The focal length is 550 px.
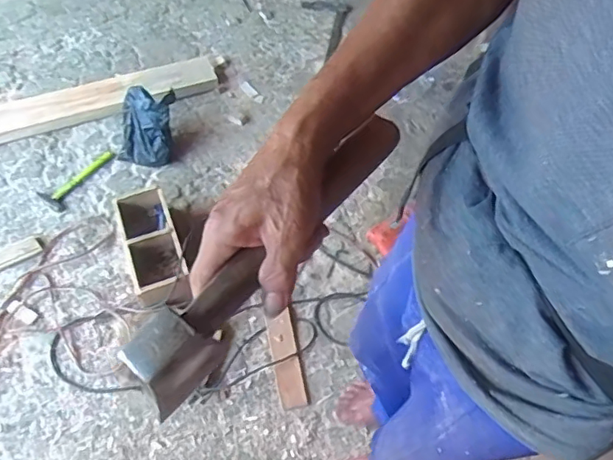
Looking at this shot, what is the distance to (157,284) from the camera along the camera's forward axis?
1259mm

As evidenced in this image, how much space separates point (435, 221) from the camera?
422mm

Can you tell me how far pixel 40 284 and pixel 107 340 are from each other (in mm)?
228

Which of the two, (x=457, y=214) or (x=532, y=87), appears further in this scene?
(x=457, y=214)

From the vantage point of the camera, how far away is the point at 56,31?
1898mm

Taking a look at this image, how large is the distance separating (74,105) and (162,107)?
0.36 m

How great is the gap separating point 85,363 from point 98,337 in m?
0.07

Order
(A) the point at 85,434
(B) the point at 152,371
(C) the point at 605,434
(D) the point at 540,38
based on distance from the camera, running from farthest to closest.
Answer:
1. (A) the point at 85,434
2. (C) the point at 605,434
3. (B) the point at 152,371
4. (D) the point at 540,38

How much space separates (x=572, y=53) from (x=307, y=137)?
0.18 meters

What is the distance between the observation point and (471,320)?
0.41m

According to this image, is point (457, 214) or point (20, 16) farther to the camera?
point (20, 16)

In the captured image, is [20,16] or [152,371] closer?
[152,371]

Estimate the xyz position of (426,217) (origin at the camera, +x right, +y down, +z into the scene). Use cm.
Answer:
(9.4, -1.0, 43.2)

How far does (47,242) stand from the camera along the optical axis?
1.42 meters

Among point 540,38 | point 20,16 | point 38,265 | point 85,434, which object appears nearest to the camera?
point 540,38

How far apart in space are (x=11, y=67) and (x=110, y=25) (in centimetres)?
35.6

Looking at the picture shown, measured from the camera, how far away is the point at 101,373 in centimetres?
124.1

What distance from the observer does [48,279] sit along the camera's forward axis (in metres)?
1.36

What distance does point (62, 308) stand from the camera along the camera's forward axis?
132.4 centimetres

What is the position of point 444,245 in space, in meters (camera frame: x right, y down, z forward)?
(0.103, 0.012, 0.411)

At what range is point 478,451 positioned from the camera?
1.691 ft

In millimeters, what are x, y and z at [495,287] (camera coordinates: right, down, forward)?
(131, 40, 384)

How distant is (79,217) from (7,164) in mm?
293
